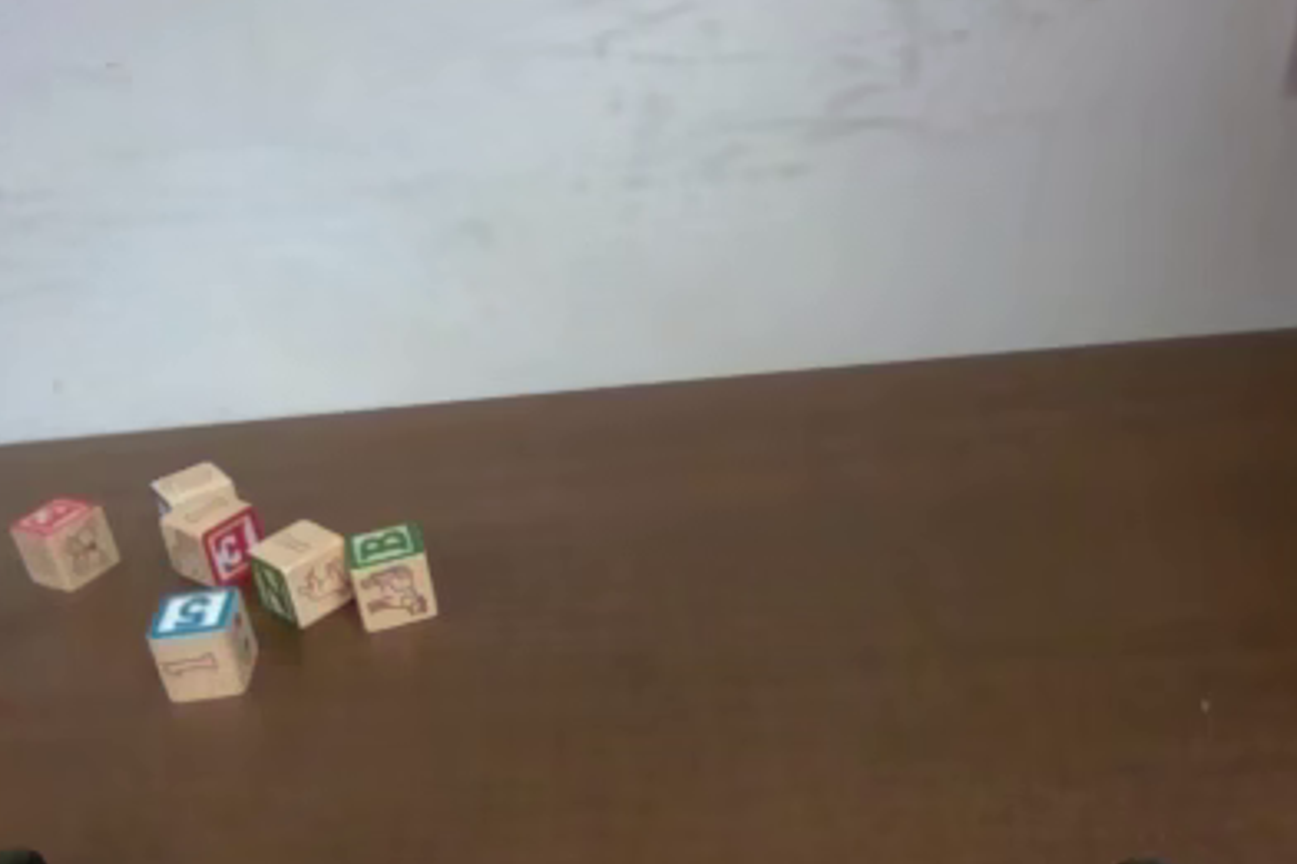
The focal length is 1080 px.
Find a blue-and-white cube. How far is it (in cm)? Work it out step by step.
Pixel: (203, 647)
Edge pixels: (196, 595), (210, 696)
Size in the image = √((210 − 196)² + (696 − 595)²) = 102 px
Real size ≈ 3.9 cm
Distance from the camera = focal length × real size / size in the image = 1080 × 3.9 / 102 = 41.3 cm
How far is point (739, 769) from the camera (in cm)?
34.5
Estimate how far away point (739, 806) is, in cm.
33.2
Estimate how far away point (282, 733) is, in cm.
38.7
